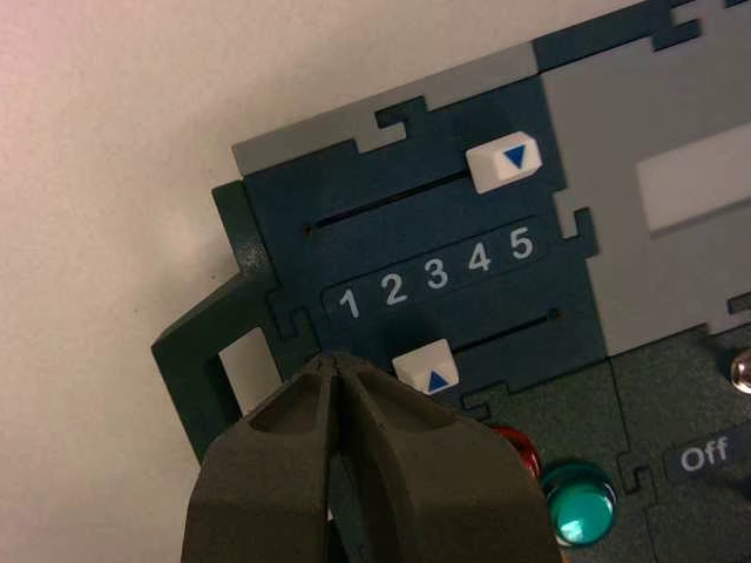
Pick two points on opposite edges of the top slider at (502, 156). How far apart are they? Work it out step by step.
True span ≈ 1.4 cm
Opposite edges: (496, 138), (512, 181)
Span in the image = √((512 − 496)² + (181 − 138)²) = 46 px
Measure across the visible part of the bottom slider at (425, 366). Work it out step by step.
True span ≈ 1.4 cm
Opposite edges: (418, 349), (435, 392)
Span in the image = √((435 − 418)² + (392 − 349)²) = 46 px
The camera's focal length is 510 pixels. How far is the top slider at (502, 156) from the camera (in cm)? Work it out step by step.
Distance = focal length × true span / span in the image = 510 × 1.4 / 46 = 15.5 cm
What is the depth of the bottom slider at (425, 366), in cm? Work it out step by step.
Distance = focal length × true span / span in the image = 510 × 1.4 / 46 = 15.5 cm
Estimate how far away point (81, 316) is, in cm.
24.9
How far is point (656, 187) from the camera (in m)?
0.17
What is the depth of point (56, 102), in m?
0.23
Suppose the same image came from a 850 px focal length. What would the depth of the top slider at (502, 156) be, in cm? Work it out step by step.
Distance = focal length × true span / span in the image = 850 × 1.4 / 46 = 25.9 cm
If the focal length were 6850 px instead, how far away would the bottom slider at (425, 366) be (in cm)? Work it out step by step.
Distance = focal length × true span / span in the image = 6850 × 1.4 / 46 = 208.5 cm
